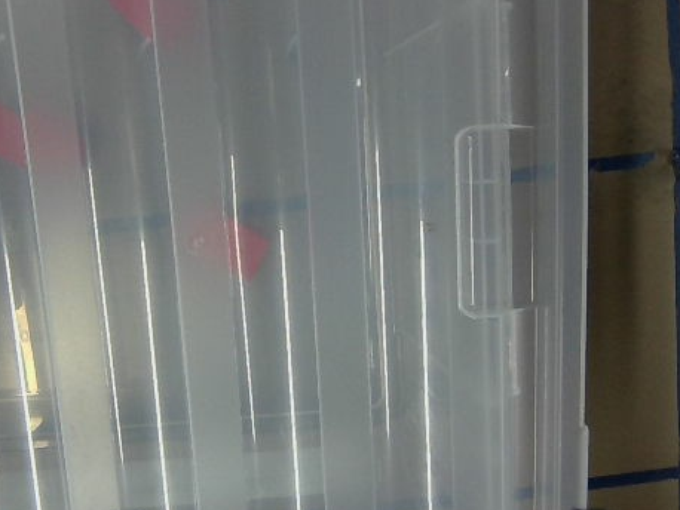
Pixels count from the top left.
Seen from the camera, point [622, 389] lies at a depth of 52 centimeters.
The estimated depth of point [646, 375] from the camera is 52 centimeters.
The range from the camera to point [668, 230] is 51 centimeters.
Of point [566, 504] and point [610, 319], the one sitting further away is point [610, 319].
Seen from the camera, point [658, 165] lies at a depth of 50 centimeters.
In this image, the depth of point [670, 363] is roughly 52 centimeters.
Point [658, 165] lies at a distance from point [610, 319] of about 12 centimeters.
